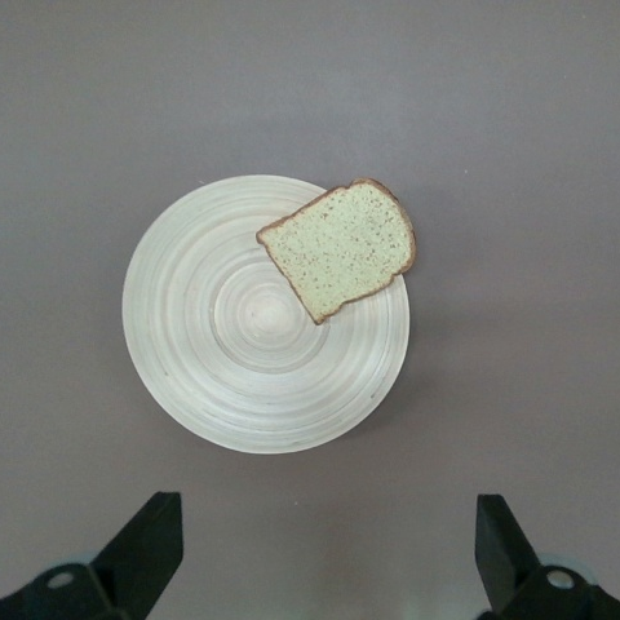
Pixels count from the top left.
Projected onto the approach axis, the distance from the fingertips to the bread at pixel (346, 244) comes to 34 cm.
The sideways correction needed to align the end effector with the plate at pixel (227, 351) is 14 cm left.
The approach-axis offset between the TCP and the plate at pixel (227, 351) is 39 cm.
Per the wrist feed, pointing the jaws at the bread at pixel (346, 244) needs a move up.
